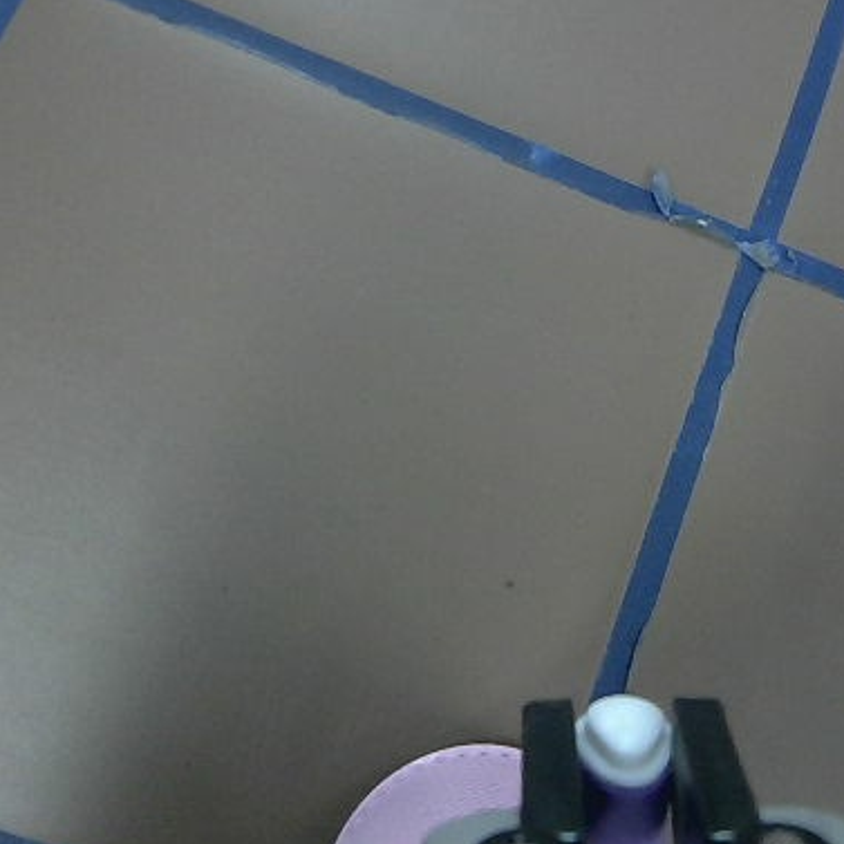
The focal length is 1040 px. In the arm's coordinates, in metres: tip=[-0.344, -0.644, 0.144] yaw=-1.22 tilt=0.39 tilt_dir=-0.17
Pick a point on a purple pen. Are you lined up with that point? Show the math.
Purple pen: at (623, 838)
Going straight down, the gripper lands at: (621, 765)
Offset right in the image: about -0.002 m
Offset up in the image: about -0.009 m
Image right, in the arm's axes = (cos(yaw), sin(yaw)) = (cos(-1.22), sin(-1.22)) = (0.344, -0.939)
Image up, in the arm's axes = (-sin(yaw), cos(yaw)) = (0.939, 0.344)
Move = offset right * image right + offset up * image up = -0.002 * (0.344, -0.939) + (-0.009) * (0.939, 0.344) = (-0.009, -0.001) m
New position = tip + move = (-0.344, -0.644) + (-0.009, -0.001) = (-0.353, -0.645) m
Distance to move = sqrt((-0.009)^2 + (-0.001)^2) = 0.009 m
Lined up (within 0.02 m)? 0.009 < 0.02, so yes
